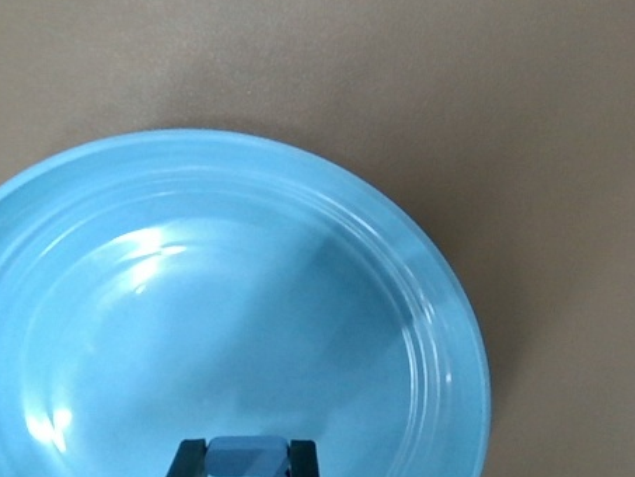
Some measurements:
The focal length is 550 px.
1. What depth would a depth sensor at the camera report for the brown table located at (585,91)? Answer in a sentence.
From the viewpoint of this photo, the brown table located at (585,91) is 193 mm away.
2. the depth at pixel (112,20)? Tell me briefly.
Looking through the camera, pixel (112,20) is about 173 mm away.
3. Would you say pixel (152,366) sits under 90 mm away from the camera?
no
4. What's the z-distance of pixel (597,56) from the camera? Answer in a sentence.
From the look of it, pixel (597,56) is 192 mm from the camera.
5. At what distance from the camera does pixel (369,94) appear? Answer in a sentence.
From the look of it, pixel (369,94) is 186 mm from the camera.
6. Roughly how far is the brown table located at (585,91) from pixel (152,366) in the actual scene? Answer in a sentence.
The Euclidean distance from the brown table located at (585,91) to pixel (152,366) measures 178 mm.
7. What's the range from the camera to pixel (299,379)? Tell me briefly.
The distance from the camera to pixel (299,379) is 193 mm.
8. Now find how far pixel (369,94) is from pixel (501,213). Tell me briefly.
The Euclidean distance from pixel (501,213) to pixel (369,94) measures 63 mm.
